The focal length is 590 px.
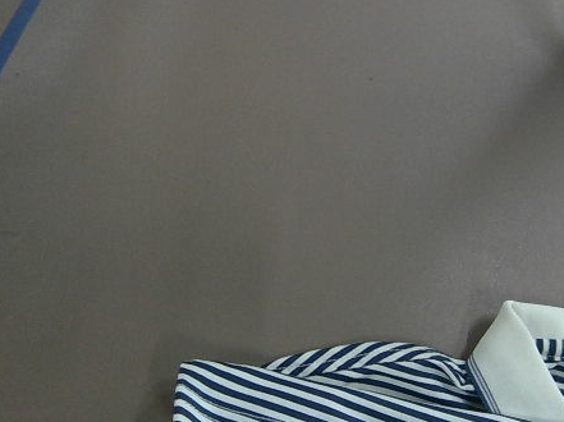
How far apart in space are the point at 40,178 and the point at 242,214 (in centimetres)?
10.8

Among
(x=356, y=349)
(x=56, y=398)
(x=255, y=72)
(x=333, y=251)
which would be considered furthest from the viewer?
(x=255, y=72)

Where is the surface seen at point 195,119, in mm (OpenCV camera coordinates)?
(-50, -53, 346)

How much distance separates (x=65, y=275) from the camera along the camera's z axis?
0.983 feet

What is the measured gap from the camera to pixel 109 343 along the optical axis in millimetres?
289

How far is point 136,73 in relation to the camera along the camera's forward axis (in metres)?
0.354

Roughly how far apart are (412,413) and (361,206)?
11.5cm

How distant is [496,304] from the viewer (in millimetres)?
324

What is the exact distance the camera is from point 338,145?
1.155 feet

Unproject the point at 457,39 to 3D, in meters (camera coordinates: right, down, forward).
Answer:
(0.119, -0.116, 0.399)

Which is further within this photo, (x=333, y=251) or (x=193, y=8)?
(x=193, y=8)

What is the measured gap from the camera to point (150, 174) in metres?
0.328

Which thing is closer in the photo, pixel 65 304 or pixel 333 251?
pixel 65 304

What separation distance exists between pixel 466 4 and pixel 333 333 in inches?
10.08

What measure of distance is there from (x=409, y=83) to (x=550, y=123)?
3.76 inches

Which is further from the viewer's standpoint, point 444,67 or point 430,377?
point 444,67

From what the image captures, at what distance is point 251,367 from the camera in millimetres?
285

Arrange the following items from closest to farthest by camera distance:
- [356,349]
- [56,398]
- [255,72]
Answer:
[56,398] < [356,349] < [255,72]

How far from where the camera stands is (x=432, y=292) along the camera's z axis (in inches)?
12.67

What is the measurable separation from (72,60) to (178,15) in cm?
7.1

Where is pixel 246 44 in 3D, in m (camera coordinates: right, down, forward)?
(-0.022, -0.104, 0.374)

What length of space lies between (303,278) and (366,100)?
0.124 m

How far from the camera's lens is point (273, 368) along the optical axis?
0.292m
